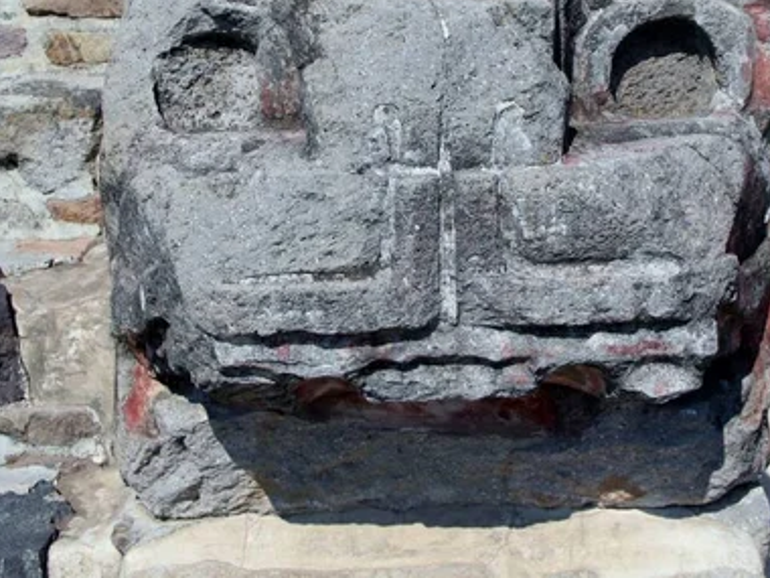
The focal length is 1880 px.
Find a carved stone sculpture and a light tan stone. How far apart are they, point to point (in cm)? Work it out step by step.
Carved stone sculpture: at (444, 207), depth ≈ 156.6 cm
Light tan stone: at (67, 333), depth ≈ 211.3 cm
Difference in the image plane ≈ 44.9 cm
Depth difference = 211.3 − 156.6 = 54.7 cm
Total distance = √(difference in the image plane² + depth difference²) = √(44.9² + 54.7²) = 70.8 cm
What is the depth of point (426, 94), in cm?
156.5
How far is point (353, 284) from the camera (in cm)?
154.2
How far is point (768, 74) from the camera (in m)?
1.70
